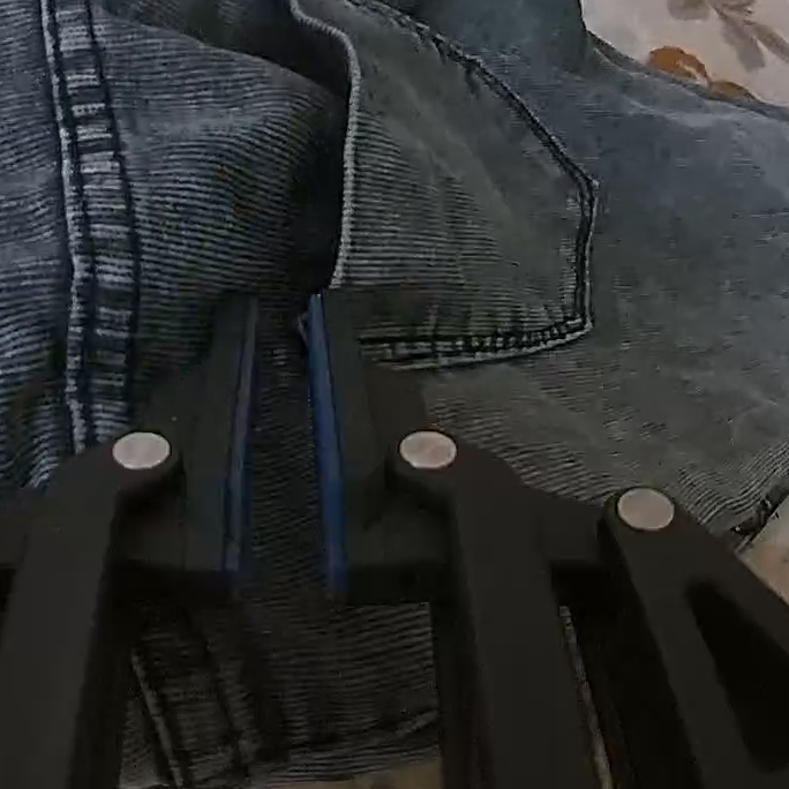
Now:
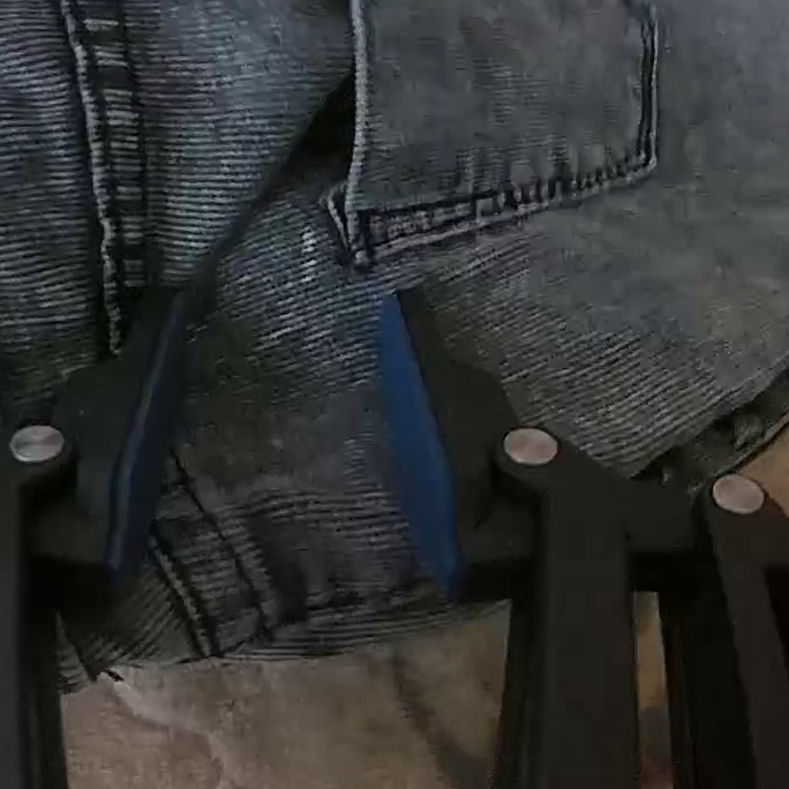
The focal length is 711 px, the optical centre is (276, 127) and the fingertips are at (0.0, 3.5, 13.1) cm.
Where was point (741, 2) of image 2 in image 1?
[681, 170]
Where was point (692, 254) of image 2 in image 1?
[623, 414]
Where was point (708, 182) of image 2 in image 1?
[640, 342]
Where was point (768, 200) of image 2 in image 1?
[698, 358]
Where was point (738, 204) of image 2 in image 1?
[668, 363]
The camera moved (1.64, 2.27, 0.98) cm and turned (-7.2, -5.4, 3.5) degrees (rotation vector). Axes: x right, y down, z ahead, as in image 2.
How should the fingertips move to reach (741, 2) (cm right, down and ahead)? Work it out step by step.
Same point in image 1: (681, 170)
Lens distortion: too large to triangulate
Depth by eye ≈ 21.7 cm
Right of the camera ≈ 17.0 cm
Down from the camera ≈ -4.6 cm
From the fingertips = (right, down, depth) - fingertips = (17.0, -4.6, 21.7) - (0.0, 3.5, 13.1) = (17.0, -8.1, 8.6) cm
Between the fingers? no
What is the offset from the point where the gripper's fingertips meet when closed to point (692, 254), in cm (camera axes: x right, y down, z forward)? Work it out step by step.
Same point in image 1: (623, 414)
Lens distortion: too large to triangulate
Depth by eye ≈ 15.1 cm
Right of the camera ≈ 10.2 cm
Down from the camera ≈ 3.1 cm
From the fingertips = (right, down, depth) - fingertips = (10.2, 3.1, 15.1) - (0.0, 3.5, 13.1) = (10.2, -0.4, 2.0) cm
Between the fingers? no
